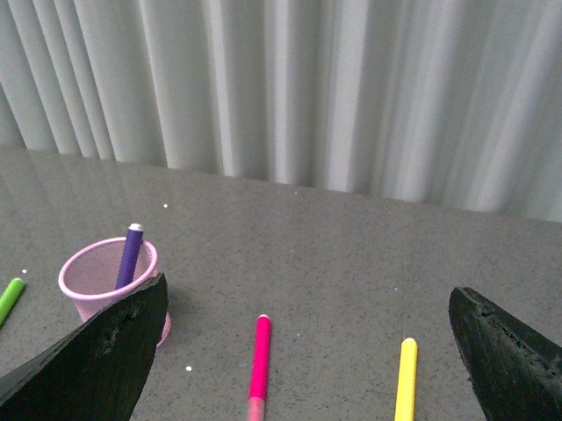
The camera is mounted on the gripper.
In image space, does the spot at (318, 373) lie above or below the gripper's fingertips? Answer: below
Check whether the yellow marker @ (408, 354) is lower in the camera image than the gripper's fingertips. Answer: yes
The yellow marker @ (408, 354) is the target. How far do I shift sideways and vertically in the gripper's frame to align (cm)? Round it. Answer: 12 centimeters right; 23 centimeters down
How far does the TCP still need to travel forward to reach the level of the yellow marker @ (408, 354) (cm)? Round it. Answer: 16 centimeters
